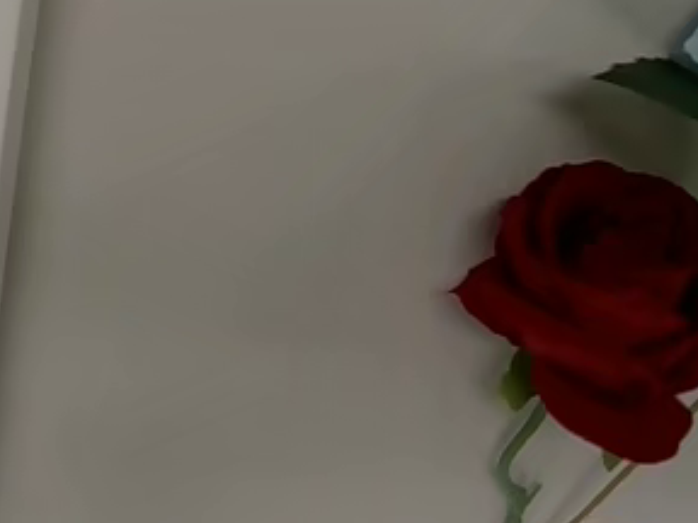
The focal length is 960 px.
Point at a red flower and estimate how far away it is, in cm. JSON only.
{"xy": [611, 299], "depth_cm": 27.6}
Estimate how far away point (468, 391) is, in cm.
35.3
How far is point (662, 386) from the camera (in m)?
0.29
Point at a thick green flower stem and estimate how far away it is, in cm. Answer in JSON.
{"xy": [515, 499], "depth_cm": 38.0}
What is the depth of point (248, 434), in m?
0.34
